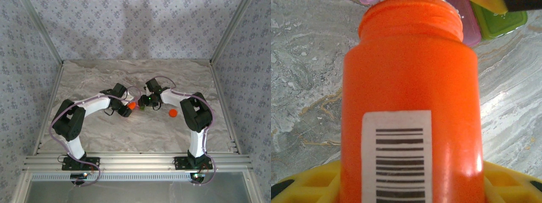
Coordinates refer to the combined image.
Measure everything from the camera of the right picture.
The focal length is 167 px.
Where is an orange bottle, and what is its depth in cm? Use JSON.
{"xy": [410, 84], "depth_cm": 5.4}
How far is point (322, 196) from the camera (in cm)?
5.5
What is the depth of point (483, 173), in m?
0.063
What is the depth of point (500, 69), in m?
0.123
